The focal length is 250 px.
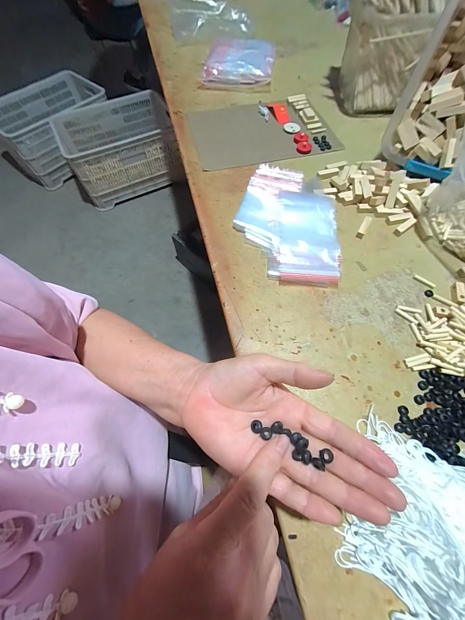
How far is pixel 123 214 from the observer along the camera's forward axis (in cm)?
143.8

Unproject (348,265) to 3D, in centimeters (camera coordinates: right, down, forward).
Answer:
(16.7, -6.4, 35.7)

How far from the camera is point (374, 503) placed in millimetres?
163

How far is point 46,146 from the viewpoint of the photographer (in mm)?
1326

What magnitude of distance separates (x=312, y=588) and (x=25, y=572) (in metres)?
0.21

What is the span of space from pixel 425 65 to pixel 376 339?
0.40 meters

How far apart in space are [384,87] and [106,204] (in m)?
1.39

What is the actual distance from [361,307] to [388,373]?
0.09m

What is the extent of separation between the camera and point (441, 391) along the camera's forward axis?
275 mm

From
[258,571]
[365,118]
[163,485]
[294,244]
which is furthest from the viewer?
[365,118]

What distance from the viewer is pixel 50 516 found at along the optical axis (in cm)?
16.4

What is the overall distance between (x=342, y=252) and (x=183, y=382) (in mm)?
292

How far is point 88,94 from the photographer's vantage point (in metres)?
1.39

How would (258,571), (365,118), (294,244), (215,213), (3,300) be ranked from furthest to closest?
(365,118) > (215,213) > (294,244) > (3,300) > (258,571)

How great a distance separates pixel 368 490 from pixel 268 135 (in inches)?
24.12

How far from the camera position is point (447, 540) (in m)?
0.18

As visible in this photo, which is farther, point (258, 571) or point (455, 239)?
point (455, 239)

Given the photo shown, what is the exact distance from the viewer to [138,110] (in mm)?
1446

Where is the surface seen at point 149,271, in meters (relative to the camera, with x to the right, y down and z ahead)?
(-0.421, -0.199, 1.263)

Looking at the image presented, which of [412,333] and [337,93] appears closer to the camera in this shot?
[412,333]

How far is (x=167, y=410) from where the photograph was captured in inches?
8.96

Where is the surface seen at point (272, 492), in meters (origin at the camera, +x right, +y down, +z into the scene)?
(0.030, 0.135, 0.184)
